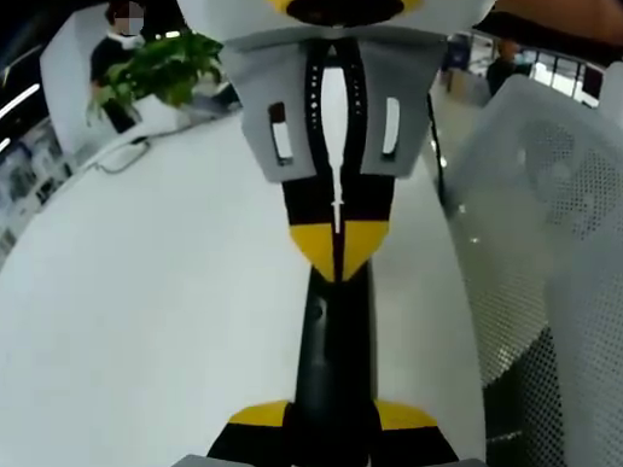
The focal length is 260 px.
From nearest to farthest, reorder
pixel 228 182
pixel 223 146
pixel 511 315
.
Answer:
pixel 511 315, pixel 228 182, pixel 223 146

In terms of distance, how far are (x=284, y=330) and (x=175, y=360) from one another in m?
0.080

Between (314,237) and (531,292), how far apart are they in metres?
0.172

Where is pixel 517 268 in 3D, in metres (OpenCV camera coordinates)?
(0.166, 0.022, 0.157)

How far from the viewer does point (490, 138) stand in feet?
0.640

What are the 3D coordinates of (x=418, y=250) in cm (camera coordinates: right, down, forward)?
(8.3, 1.2, 18.6)

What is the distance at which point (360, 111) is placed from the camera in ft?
0.317

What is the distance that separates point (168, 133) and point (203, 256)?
573mm

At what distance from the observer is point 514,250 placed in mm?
165

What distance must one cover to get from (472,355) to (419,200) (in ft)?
0.513

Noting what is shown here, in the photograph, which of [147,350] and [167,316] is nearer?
[147,350]

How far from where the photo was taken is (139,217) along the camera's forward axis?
0.277 metres

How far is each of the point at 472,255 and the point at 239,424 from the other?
0.214 metres

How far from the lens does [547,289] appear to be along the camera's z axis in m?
0.129

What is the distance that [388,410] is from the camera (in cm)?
7.8

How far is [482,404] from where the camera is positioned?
95 millimetres

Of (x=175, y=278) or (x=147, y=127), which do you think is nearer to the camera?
(x=175, y=278)

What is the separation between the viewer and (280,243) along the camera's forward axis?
20.8cm

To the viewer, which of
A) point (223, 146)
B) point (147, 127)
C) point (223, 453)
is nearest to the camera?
point (223, 453)

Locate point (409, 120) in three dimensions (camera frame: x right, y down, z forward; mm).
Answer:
(39, -48, 92)

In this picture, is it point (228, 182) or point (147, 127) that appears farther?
point (147, 127)

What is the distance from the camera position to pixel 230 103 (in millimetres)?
611

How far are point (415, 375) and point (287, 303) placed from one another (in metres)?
0.093
